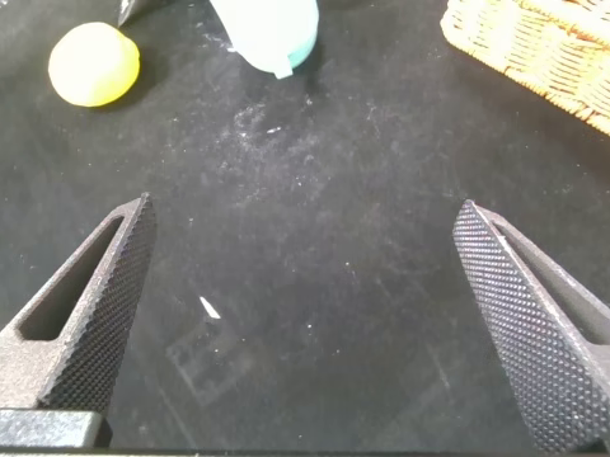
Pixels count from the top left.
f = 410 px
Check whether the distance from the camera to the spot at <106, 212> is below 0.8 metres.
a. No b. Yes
b.
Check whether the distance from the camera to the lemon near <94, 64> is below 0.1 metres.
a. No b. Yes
a.
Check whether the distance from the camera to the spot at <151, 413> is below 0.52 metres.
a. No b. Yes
b.
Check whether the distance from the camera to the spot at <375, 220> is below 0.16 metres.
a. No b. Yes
a.
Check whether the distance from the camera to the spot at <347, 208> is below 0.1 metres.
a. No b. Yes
a.
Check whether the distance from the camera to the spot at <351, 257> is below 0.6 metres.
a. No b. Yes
b.
